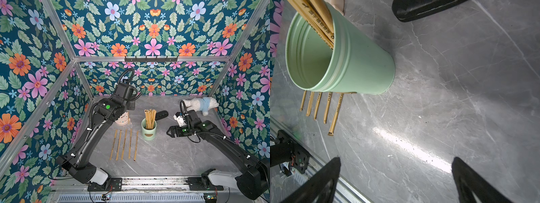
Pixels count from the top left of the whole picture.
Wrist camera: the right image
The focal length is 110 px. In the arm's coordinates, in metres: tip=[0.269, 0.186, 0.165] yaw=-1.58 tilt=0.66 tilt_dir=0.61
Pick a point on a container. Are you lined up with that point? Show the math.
Container: pixel (348, 64)
Going straight down, the gripper lands at: (423, 129)
Offset right in the picture ~ -0.068 m
Offset up in the picture ~ 0.092 m
Picture right, in the arm's axes = (cos(yaw), sin(yaw)) = (cos(-1.58), sin(-1.58)) = (-0.009, -1.000)
Picture up, in the arm's axes = (-sin(yaw), cos(yaw)) = (1.000, -0.009)
Move = offset right * picture right + offset up * picture up = -0.068 * (-0.009, -1.000) + 0.092 * (1.000, -0.009) = (0.093, 0.067) m
Goal = tip + move = (0.269, 0.186) + (0.093, 0.067) = (0.362, 0.253) m
Distance to move = sqrt(0.093**2 + 0.067**2) = 0.115 m
Lined up (within 0.02 m)? 0.115 >= 0.02, so no
